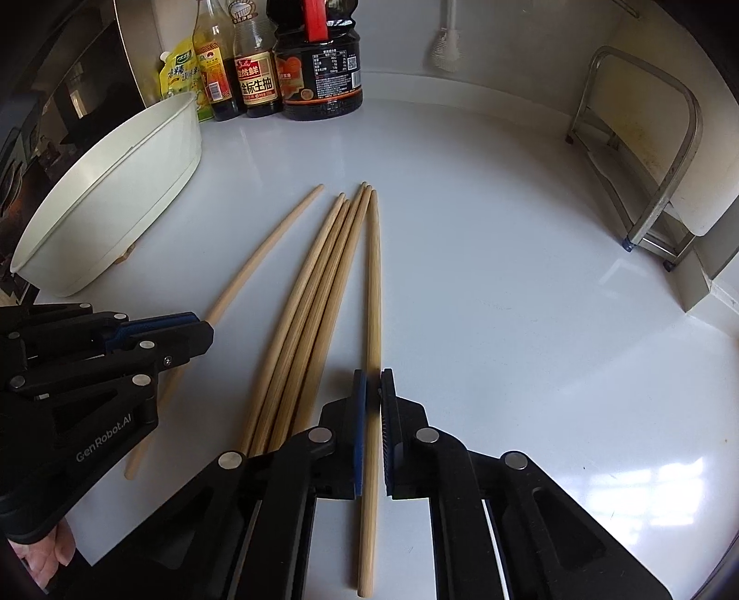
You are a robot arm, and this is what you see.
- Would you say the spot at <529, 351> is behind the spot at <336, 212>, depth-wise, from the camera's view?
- No
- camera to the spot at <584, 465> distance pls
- The spot at <584, 465> sits about 100 millimeters away.
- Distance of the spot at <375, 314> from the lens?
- 142 millimeters.
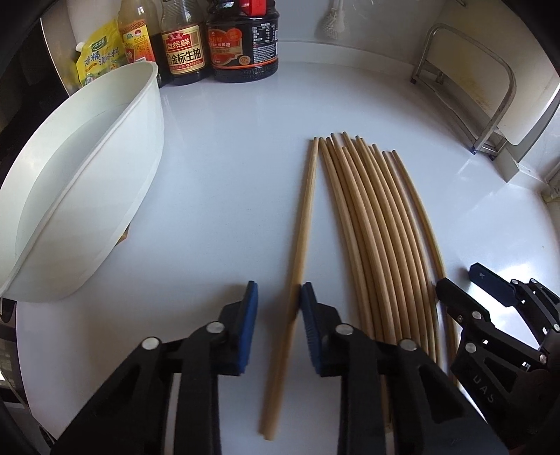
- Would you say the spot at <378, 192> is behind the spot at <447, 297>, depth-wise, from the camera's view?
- Yes
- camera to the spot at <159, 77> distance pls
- The spot at <159, 77> sits about 230 millimeters away.
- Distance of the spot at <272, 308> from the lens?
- 124 millimeters.
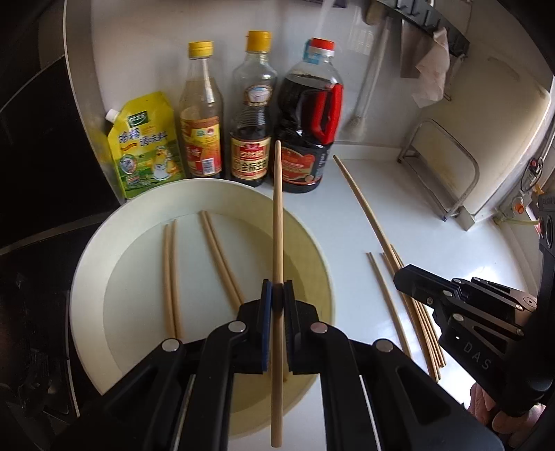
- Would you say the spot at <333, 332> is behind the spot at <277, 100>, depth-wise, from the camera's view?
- No
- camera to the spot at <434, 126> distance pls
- The spot at <434, 126> sits about 352 millimeters away.
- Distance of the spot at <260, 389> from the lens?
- 174 millimeters.
